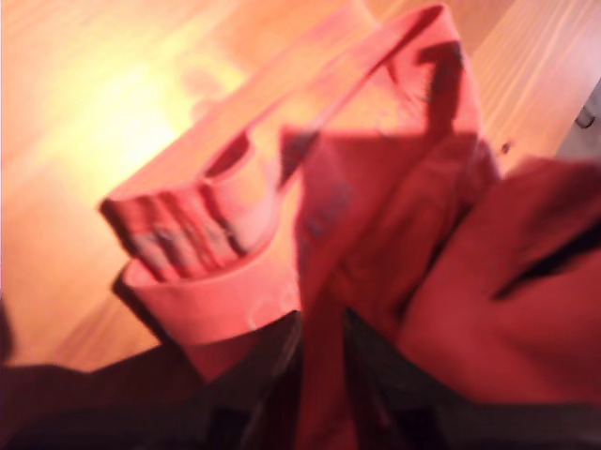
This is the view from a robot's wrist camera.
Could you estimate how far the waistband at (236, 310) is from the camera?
13.0 centimetres
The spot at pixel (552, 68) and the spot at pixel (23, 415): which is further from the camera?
the spot at pixel (552, 68)
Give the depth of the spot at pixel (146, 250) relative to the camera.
13.0 centimetres
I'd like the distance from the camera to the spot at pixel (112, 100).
13.4 centimetres
